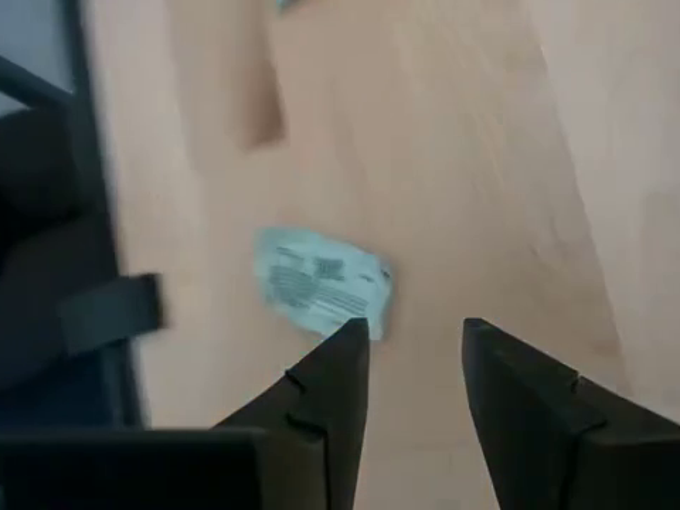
Comparing how far pixel <197, 258> and pixel <425, 412> are from the camera, the nearer is pixel <425, 412>.
Pixel <223, 174> has a depth from the camera of 185 mm.
The camera sees the packet at <325, 284> at a depth of 162 mm.
Depth-wise, of pixel <663, 303> and pixel <394, 359>, the nearer is pixel <663, 303>.
Judging by eye, pixel <536, 337> is 135 mm from the camera.
Pixel <208, 386> is at a depth of 185 mm.
